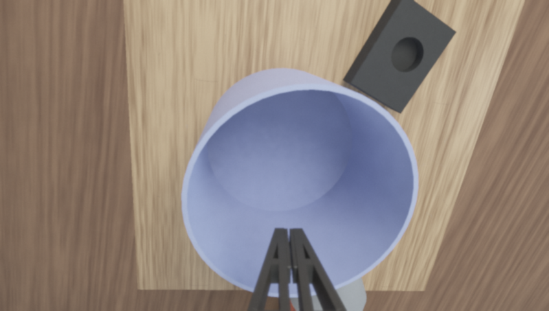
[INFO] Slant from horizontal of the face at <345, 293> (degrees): 30
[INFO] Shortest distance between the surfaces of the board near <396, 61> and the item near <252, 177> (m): 0.01
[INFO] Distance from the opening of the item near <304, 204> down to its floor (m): 0.10
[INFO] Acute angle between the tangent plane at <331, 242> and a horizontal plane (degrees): 89
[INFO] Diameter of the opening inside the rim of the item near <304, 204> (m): 0.13
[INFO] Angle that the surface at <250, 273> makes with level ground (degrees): 89
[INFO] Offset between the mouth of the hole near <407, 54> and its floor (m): 0.01
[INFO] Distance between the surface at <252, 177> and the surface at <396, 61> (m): 0.15
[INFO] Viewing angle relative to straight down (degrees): 22
